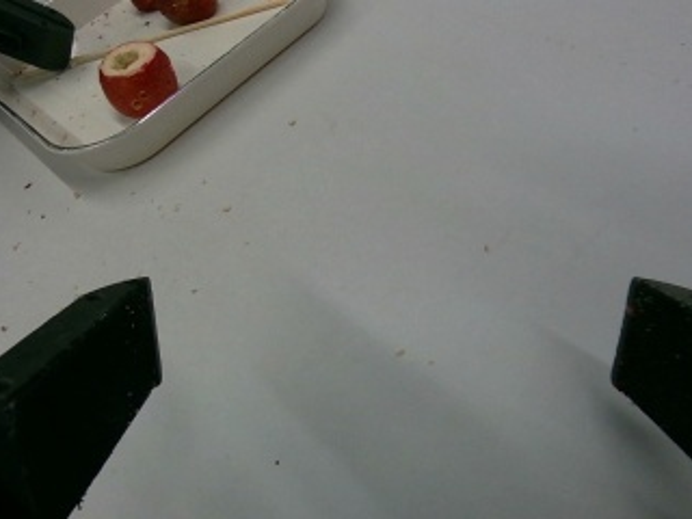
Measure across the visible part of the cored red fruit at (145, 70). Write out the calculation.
Physical span ≈ 3.0 cm
Edges: (106, 97), (168, 56)
Span in the image = sqrt((168 - 106)^2 + (97 - 56)^2) = 74 px
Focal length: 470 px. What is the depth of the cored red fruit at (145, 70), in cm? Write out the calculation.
Depth = focal length * physical span / span in the image = 470 * 3.0 / 74 = 19.1 cm
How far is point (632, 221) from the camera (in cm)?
12.6
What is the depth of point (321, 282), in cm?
13.7
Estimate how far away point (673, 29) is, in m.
0.163
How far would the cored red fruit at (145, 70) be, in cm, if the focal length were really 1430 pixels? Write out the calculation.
Depth = focal length * physical span / span in the image = 1430 * 3.0 / 74 = 58.0 cm
